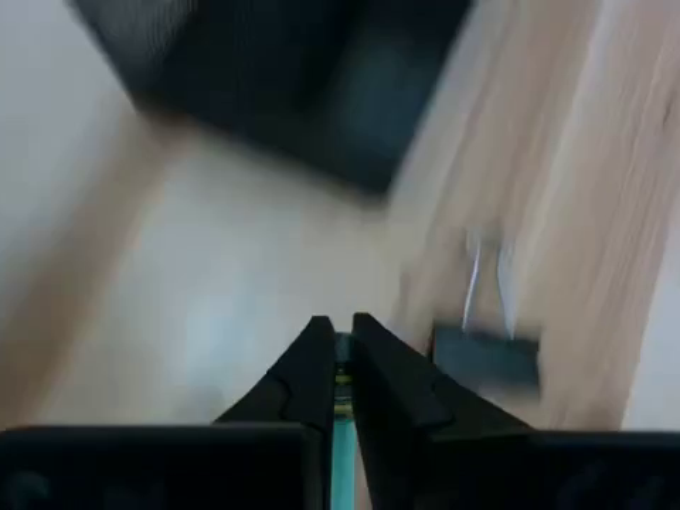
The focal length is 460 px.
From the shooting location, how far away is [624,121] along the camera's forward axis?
181 mm

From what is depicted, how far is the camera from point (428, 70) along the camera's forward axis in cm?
18.3

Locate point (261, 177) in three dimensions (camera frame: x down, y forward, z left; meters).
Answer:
(-0.029, 0.171, 0.030)

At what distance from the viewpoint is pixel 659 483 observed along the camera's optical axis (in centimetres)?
3.7

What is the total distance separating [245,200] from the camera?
0.554ft

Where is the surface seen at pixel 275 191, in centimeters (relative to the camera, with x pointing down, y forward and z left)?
(-2.3, 17.0, 2.4)

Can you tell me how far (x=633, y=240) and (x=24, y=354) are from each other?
218 mm

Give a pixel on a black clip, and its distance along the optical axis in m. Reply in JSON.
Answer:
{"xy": [486, 353], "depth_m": 0.149}

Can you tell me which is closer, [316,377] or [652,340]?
[316,377]

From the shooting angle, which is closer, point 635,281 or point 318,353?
point 318,353

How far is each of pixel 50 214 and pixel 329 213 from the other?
0.106m

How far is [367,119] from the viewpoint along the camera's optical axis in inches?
6.92

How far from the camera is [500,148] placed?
177 mm

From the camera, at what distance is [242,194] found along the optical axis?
0.169 m

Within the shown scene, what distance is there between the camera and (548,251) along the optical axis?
16.7cm

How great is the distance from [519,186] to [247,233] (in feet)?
0.331

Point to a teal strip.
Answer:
(340,417)

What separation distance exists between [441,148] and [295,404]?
13.6 cm
